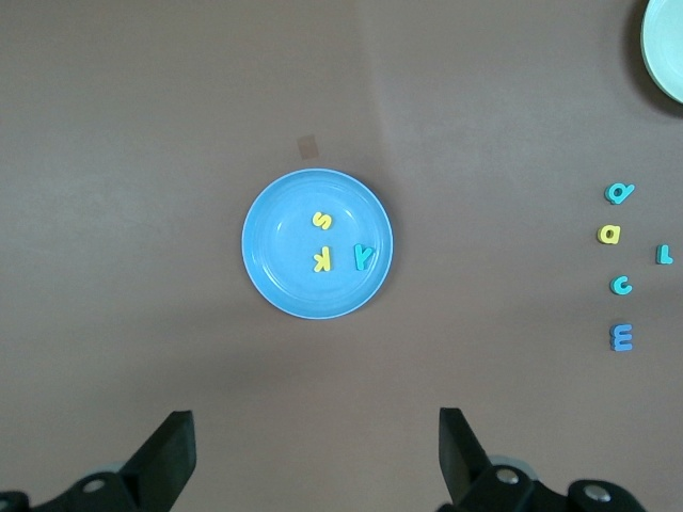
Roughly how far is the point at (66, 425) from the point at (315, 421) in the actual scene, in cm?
37 cm.
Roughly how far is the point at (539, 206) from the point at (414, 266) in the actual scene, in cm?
18 cm.
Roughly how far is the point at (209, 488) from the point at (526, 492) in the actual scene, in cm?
63 cm.
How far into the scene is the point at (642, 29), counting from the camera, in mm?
503 mm.
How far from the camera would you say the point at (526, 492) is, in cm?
10 cm.
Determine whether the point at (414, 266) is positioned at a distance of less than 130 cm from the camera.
Yes.
